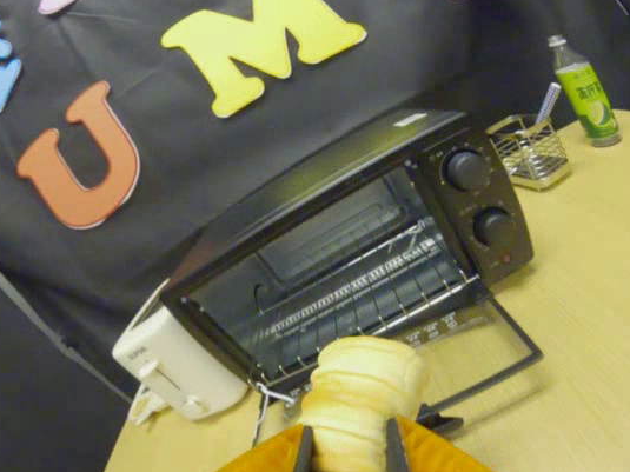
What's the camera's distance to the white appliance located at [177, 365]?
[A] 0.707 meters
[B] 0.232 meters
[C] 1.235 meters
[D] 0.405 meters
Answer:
D
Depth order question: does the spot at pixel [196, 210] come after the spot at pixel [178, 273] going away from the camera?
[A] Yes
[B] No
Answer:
A
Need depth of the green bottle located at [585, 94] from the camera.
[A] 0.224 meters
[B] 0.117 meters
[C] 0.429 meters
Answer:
C
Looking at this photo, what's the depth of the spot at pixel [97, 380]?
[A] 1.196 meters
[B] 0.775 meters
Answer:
B
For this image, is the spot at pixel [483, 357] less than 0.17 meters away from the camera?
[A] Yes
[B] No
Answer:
B
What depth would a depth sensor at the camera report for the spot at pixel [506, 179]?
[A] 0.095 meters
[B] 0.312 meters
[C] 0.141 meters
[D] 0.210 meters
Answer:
B
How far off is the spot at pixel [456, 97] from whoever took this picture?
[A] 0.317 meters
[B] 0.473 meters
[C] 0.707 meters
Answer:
C
